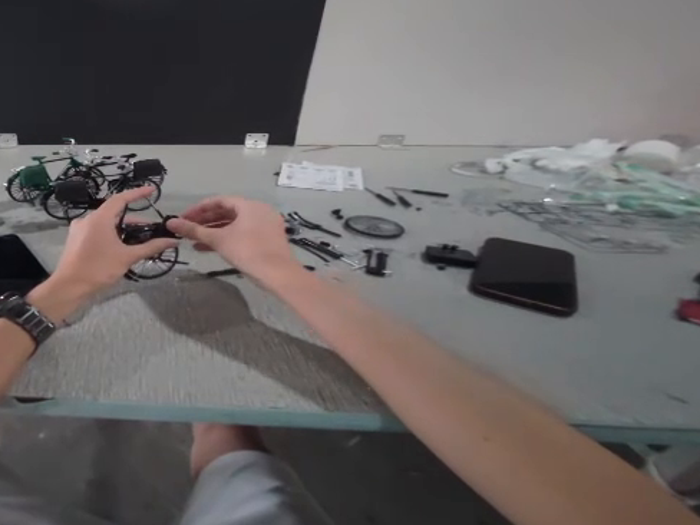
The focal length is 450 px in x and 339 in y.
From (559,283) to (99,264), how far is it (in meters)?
0.462

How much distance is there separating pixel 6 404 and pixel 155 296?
0.608ft

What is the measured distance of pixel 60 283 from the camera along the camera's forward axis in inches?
12.61

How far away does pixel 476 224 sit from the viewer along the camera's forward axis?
761 mm

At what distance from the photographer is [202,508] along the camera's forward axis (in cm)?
54.1

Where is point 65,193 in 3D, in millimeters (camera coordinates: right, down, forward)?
(-320, -103, 478)

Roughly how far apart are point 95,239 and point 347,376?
0.239 meters

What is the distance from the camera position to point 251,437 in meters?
0.794

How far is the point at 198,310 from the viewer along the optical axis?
42.4 centimetres

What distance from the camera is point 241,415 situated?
0.347 meters

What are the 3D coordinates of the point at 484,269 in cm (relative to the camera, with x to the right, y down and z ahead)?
(12.5, 0.5, 61.7)

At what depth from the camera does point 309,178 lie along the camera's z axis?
830 millimetres

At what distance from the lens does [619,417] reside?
461 millimetres

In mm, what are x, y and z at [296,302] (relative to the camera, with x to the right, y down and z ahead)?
(-37, 43, 385)

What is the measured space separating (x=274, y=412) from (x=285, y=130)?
32.77 inches

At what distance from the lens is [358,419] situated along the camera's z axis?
38.3 cm

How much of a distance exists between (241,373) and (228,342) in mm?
38
